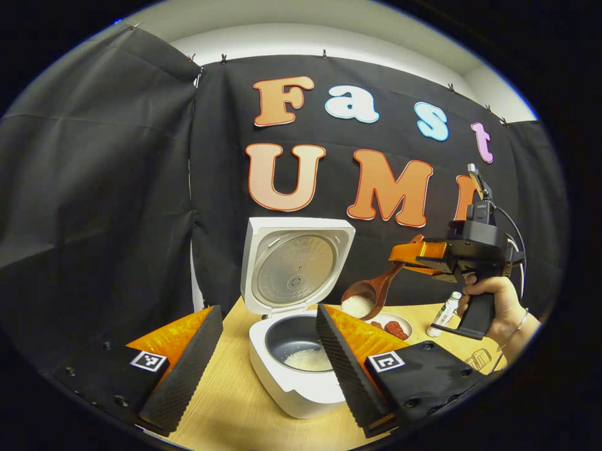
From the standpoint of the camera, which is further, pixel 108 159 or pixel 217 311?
pixel 108 159

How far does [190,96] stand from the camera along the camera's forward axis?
0.676m

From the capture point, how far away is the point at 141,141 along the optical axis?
18.87 inches

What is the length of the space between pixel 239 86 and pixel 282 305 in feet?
3.407

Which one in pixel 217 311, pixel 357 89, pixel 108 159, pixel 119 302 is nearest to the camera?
pixel 217 311

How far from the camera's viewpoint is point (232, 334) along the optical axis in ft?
1.576

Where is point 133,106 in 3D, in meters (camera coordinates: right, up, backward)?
(-0.554, 0.489, -0.387)

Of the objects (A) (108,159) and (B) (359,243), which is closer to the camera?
(A) (108,159)

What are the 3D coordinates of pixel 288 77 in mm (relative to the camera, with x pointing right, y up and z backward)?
(-20, 778, -691)

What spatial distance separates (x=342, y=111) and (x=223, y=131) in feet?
1.756

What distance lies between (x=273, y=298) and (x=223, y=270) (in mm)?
589

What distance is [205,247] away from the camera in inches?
33.39

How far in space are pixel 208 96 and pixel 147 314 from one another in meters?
1.155

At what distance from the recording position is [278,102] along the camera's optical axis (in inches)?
28.35

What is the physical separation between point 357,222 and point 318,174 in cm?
26.4

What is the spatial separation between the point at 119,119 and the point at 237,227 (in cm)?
71.6

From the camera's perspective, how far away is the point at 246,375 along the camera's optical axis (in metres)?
0.327

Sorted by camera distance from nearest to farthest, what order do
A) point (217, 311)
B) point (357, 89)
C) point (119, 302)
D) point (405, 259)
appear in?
point (217, 311)
point (405, 259)
point (119, 302)
point (357, 89)

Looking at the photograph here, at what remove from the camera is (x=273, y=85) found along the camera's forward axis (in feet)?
2.306

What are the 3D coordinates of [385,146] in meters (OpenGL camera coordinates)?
(0.362, 0.367, -0.722)

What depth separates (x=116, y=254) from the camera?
1.403 ft

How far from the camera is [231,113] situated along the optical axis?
75.6 cm

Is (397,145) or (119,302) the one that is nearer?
(119,302)
